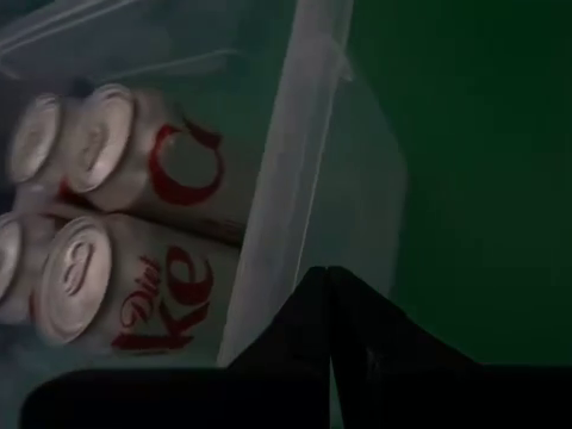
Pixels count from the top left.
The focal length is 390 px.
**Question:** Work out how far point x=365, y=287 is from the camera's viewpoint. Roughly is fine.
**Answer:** 9 centimeters

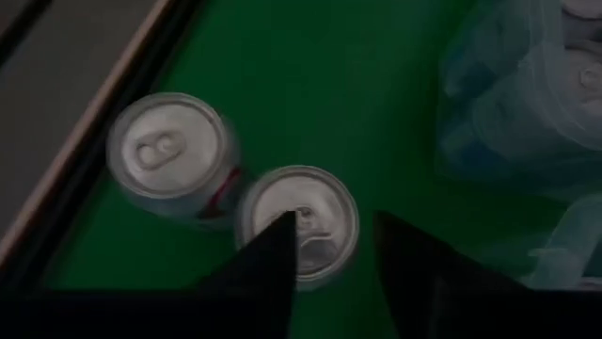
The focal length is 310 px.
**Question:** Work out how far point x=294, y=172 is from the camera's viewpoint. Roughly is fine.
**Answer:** 15 centimeters

